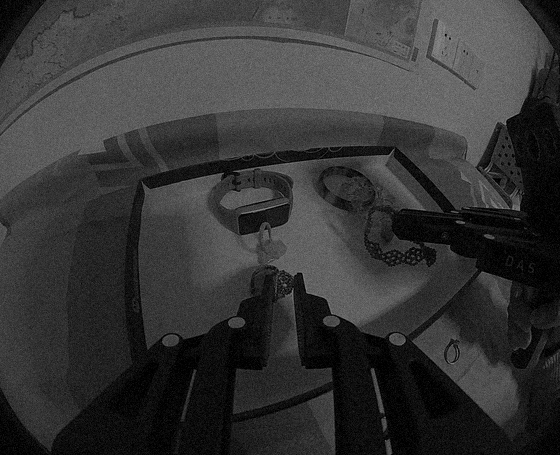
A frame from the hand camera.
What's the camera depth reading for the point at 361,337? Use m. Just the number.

0.07

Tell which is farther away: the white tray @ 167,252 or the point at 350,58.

point at 350,58

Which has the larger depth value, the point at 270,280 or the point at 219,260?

point at 219,260

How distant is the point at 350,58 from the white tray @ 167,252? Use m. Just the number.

0.31

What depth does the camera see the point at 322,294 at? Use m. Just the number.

0.14

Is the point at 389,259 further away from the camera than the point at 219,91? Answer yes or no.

No

